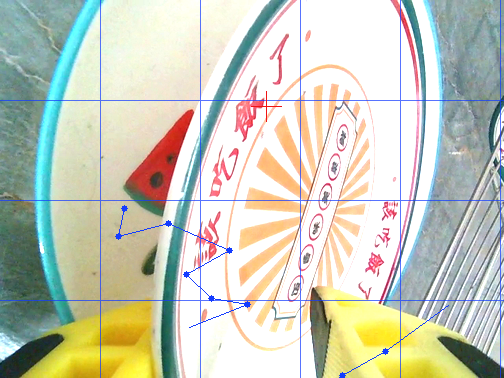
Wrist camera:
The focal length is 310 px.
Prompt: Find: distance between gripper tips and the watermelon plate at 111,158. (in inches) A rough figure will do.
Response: 2 inches

